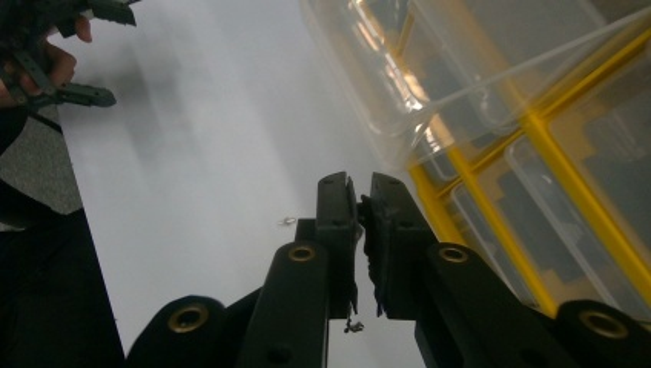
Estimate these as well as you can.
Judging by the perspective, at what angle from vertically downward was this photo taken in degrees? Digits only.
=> 16
